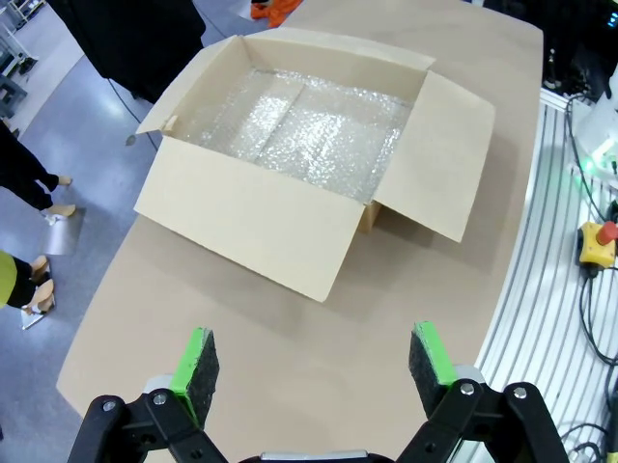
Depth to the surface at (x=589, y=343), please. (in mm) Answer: I'd estimate 500 mm.
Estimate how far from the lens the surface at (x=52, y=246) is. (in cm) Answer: I'd say 162.7 cm.
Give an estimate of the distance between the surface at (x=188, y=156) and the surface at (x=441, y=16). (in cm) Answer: 66.6 cm or so.
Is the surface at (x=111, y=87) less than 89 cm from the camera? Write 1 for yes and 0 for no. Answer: 0
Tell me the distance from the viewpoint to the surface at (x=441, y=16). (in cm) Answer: The depth is 67.7 cm.
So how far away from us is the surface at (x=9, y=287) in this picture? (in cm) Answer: It's about 120.5 cm away.
